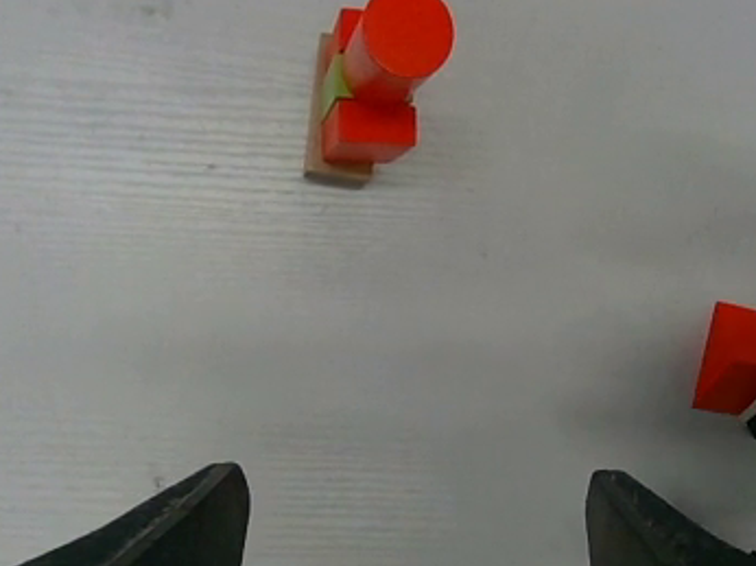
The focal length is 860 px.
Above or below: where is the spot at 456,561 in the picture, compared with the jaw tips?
below
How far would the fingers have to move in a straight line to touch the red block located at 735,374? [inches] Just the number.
9.9
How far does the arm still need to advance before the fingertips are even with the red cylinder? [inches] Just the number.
4.8
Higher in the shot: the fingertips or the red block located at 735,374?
the red block located at 735,374
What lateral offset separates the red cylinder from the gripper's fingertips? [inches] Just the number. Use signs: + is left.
0.3
